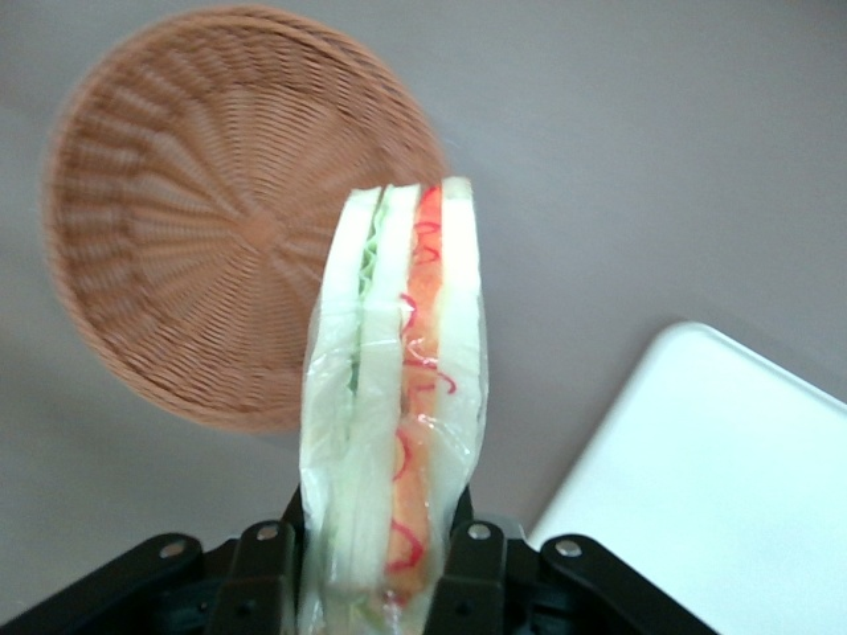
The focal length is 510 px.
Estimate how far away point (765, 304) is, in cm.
41.2
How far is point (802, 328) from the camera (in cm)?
41.3
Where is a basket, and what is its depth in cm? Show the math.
Location: (213, 148)
Edge pixels: (118, 375), (322, 26)
Apparent span = √((322 - 118)² + (375 - 26)²) = 404 px
Real span ≈ 28.4 cm
Depth = focal length · real span / apparent span = 510 · 28.4 / 404 = 35.9 cm
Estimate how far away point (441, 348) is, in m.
0.14
